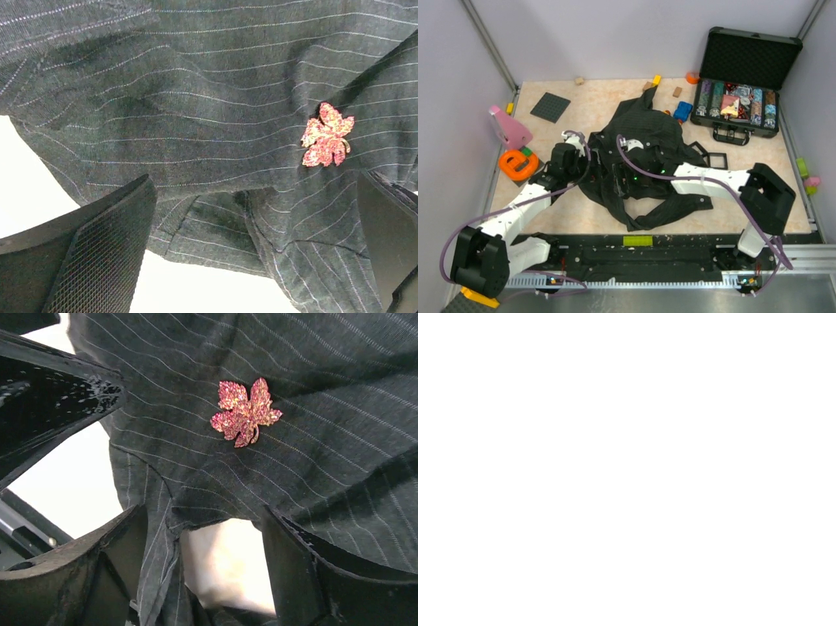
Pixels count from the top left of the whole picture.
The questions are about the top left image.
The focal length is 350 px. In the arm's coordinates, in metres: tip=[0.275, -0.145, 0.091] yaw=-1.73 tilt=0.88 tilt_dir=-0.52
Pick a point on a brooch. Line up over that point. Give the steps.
Brooch: pixel (326, 135)
Where the gripper would land: (233, 168)
Offset right in the picture ≈ 0.070 m
Offset up in the picture ≈ 0.015 m
Picture right, in the arm's axes = (cos(yaw), sin(yaw)) = (cos(-1.73), sin(-1.73)) = (-0.159, -0.987)
Picture up, in the arm's axes = (-sin(yaw), cos(yaw)) = (0.987, -0.159)
Move = offset right × picture right + offset up × picture up = 0.070 × (-0.159, -0.987) + 0.015 × (0.987, -0.159) = (0.004, -0.071) m
New position = tip + move = (0.275, -0.145) + (0.004, -0.071) = (0.279, -0.216) m
Distance to move = √(0.004² + (-0.071)²) = 0.071 m
Lined up before the move (within 0.02 m)? 0.071 ≥ 0.02, so no
